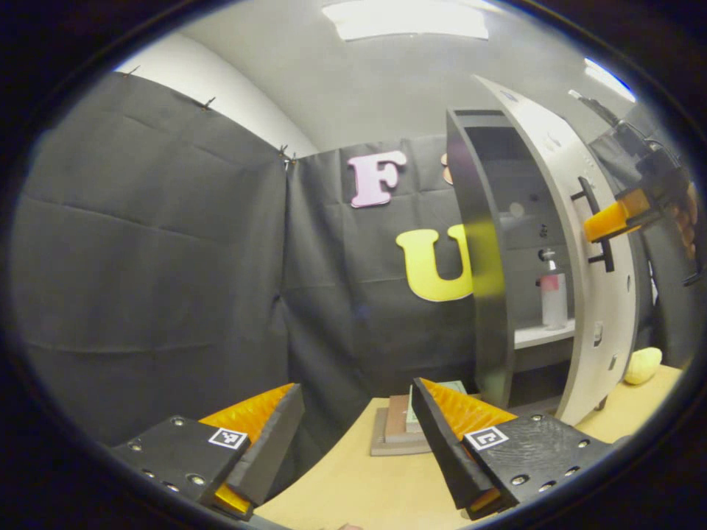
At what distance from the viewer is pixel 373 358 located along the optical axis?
902 millimetres

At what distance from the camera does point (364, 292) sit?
966 millimetres

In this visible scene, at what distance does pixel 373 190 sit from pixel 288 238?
0.483m

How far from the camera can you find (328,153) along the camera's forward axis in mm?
1214

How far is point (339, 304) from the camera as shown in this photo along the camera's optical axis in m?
0.986

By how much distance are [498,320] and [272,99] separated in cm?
275.6

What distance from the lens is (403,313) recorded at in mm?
901

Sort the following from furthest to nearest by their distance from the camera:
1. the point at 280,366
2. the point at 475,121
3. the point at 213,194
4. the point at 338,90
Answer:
the point at 338,90, the point at 280,366, the point at 213,194, the point at 475,121

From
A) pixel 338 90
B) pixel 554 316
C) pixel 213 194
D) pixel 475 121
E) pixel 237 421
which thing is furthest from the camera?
pixel 338 90

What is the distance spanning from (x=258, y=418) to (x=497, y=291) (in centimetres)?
51.5

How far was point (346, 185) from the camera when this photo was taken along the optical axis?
112.2 centimetres

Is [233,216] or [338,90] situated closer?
[233,216]

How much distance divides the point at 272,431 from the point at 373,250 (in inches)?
36.97

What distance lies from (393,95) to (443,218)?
1.949 meters

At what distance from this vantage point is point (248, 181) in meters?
0.965

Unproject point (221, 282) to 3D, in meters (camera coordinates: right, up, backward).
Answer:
(-0.470, -0.068, -0.742)

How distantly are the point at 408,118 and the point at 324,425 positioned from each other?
3.152m

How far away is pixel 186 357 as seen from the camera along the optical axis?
52.6 cm

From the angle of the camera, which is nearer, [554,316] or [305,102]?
[554,316]

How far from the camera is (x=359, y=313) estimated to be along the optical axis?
0.955 metres

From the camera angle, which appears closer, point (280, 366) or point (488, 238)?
point (488, 238)

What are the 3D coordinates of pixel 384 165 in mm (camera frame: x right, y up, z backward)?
(154, 576, -1101)

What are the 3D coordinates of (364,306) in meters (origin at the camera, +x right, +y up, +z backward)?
(0.047, -0.195, -0.954)
